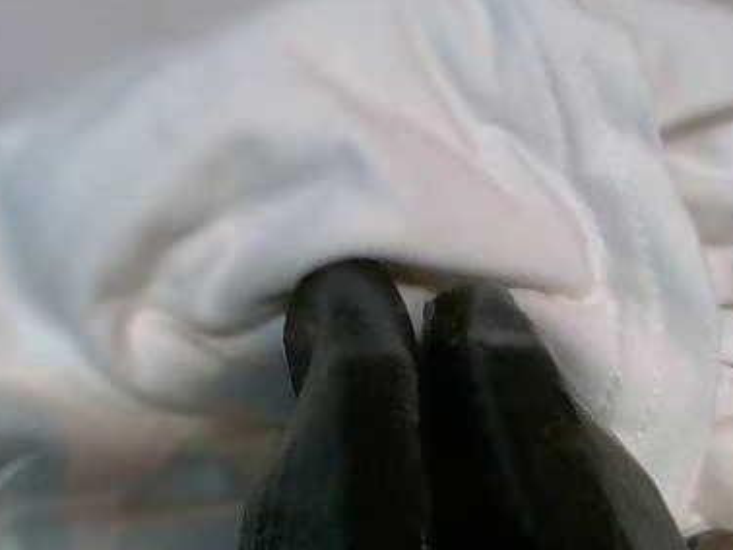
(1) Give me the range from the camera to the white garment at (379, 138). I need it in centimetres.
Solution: About 10.6 centimetres.
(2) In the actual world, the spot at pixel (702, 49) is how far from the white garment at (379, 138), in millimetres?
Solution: About 66 millimetres.
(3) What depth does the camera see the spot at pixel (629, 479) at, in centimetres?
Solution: About 6.5 centimetres.
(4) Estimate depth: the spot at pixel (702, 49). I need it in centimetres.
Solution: About 13.4 centimetres.
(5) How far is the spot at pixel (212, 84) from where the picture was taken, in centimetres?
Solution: About 10.8 centimetres.
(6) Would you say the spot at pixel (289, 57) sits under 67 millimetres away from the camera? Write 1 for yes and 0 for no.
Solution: 0
